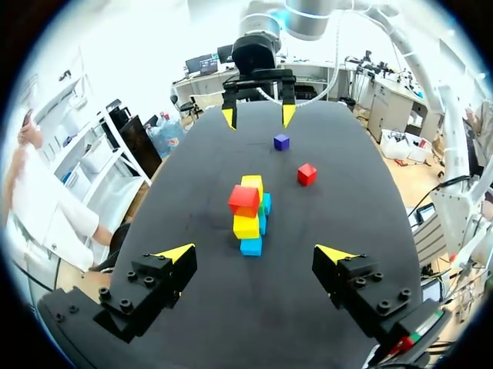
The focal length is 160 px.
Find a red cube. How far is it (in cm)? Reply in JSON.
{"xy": [306, 172], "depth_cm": 32.8}
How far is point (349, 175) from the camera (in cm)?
34.5
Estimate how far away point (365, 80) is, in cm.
153.6
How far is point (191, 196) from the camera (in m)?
0.371
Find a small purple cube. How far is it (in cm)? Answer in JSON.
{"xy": [281, 140], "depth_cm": 41.2}
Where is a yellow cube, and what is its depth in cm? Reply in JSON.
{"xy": [245, 227], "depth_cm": 20.3}
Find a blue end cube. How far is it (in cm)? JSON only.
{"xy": [250, 247], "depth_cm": 24.3}
